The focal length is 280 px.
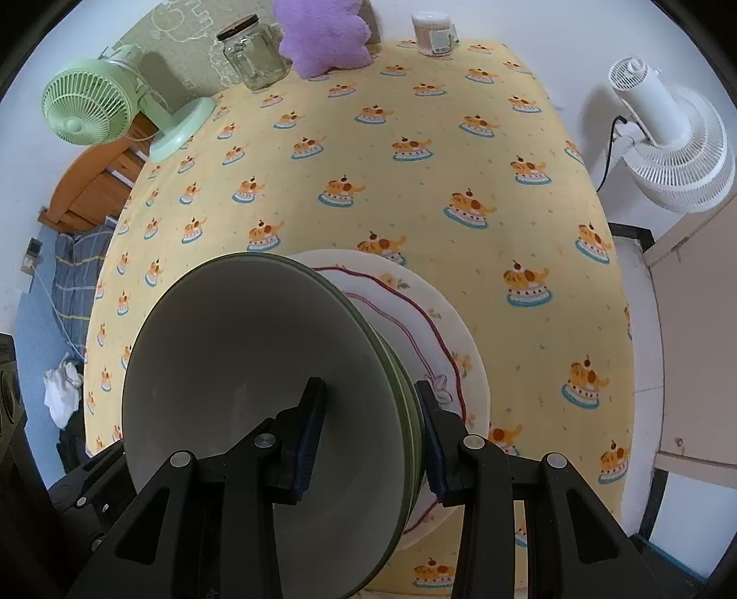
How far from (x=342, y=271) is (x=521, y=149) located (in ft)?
0.728

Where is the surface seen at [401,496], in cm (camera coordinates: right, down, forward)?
(0.9, 4.6, 6.2)

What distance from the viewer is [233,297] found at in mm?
101

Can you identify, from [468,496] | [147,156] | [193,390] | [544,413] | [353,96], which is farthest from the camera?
[147,156]

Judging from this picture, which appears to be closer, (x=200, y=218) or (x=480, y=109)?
(x=480, y=109)

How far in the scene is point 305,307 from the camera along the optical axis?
0.090 meters

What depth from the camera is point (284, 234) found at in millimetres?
247

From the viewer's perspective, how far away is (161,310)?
97mm

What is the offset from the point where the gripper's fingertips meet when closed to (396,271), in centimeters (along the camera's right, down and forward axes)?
(1.7, -6.3, 3.9)

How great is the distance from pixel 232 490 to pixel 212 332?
7.6 cm

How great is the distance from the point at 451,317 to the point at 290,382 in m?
0.093

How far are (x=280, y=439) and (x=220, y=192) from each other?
0.320 metres

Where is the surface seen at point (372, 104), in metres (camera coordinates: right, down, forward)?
(0.008, -0.250, 0.270)

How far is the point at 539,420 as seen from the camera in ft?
0.537

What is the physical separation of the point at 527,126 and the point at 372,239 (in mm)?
222

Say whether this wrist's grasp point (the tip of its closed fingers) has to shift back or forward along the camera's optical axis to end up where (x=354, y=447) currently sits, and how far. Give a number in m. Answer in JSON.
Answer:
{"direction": "back", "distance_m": 0.023}

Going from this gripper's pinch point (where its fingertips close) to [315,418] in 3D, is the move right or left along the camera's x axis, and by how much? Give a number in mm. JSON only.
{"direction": "left", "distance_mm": 19}

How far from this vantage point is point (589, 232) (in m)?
0.183

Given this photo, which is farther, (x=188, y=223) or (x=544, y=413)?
(x=188, y=223)

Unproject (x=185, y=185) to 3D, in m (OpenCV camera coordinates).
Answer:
(-0.261, -0.187, 0.318)

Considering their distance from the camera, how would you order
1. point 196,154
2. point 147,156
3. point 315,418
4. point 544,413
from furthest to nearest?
point 147,156
point 196,154
point 544,413
point 315,418

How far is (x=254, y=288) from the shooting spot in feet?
0.312

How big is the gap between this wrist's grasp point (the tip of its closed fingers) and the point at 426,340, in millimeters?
43

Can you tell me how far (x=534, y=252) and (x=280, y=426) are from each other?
0.211 metres

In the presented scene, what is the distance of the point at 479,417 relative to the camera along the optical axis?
13.7cm

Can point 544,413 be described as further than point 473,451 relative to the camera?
Yes

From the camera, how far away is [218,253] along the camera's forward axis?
263 millimetres
